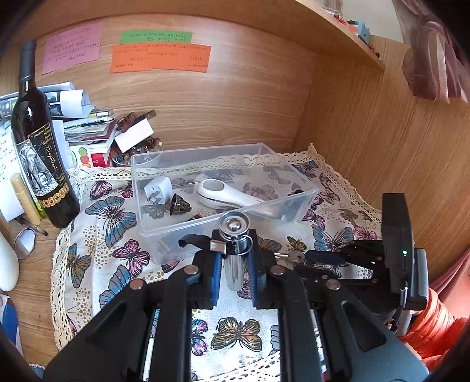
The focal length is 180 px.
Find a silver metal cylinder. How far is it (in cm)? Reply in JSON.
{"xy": [234, 252], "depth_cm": 10.6}
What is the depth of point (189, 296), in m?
0.066
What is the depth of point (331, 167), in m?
0.428
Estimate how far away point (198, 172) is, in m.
0.364
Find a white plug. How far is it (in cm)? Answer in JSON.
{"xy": [158, 189], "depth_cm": 25.9}
